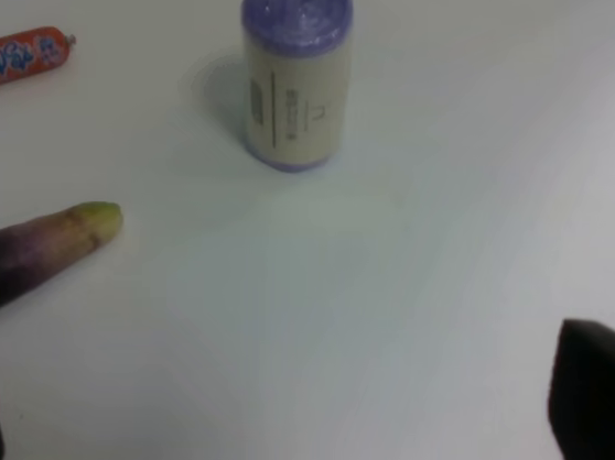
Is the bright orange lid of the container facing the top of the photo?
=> The container's top isn't orange; it is purple.
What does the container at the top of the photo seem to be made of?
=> It seems to be made of plastic.
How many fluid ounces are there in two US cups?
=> 16 fluid ounces
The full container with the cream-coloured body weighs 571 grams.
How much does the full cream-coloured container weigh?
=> 571 grams
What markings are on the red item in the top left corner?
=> White and blue printed lettering
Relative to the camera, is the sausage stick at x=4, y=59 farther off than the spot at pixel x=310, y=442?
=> yes
